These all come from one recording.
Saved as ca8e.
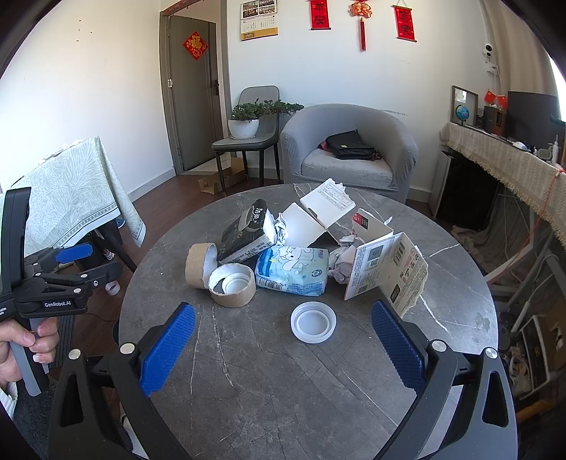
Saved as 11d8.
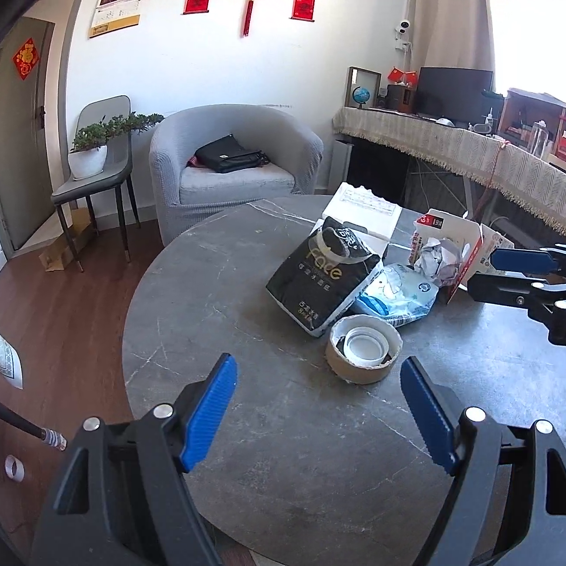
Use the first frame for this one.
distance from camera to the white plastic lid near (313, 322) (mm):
187
